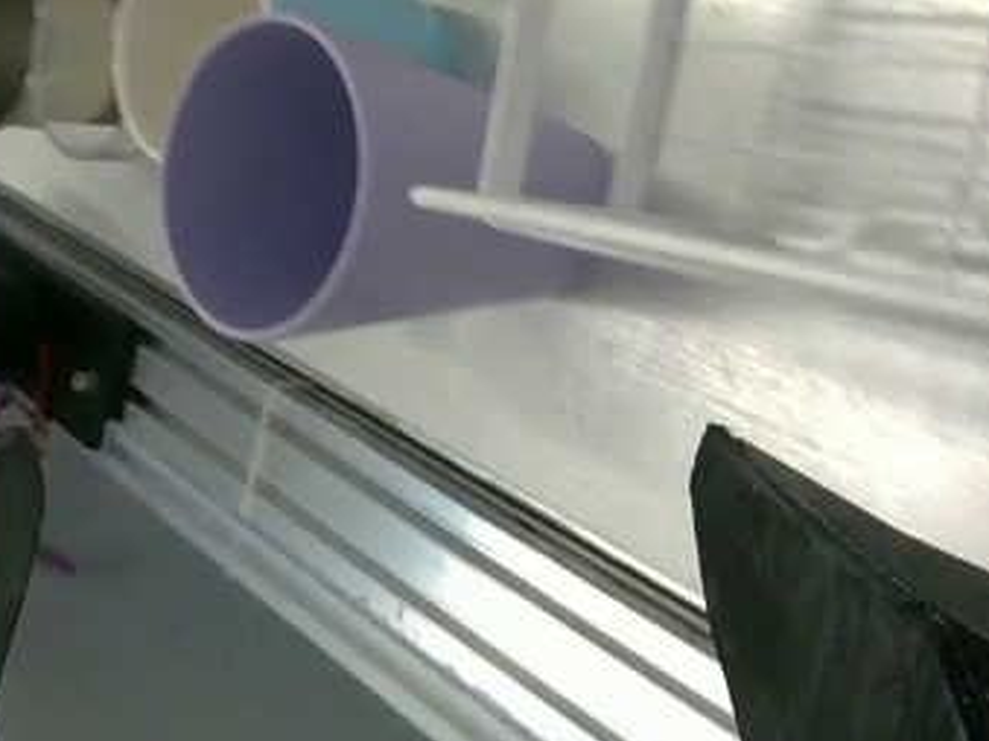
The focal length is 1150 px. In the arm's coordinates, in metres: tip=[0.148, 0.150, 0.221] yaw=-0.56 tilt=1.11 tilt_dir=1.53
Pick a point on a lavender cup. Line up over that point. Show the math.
Lavender cup: pixel (304, 144)
Where the gripper would land: (966, 392)
Gap right in the image ≈ -0.161 m
Gap up in the image ≈ 0.072 m
Image right, in the arm's axes = (cos(yaw), sin(yaw)) = (cos(-0.56), sin(-0.56)) = (0.847, -0.531)
Image up, in the arm's axes = (-sin(yaw), cos(yaw)) = (0.531, 0.847)
Move = gap right × image right + gap up × image up = -0.161 × (0.847, -0.531) + 0.072 × (0.531, 0.847) = (-0.098, 0.146) m
New position = tip + move = (0.148, 0.150) + (-0.098, 0.146) = (0.050, 0.296) m
Distance to move = √((-0.098)² + 0.146²) = 0.176 m
Lined up already (within 0.02 m)? 0.176 ≥ 0.02, so no
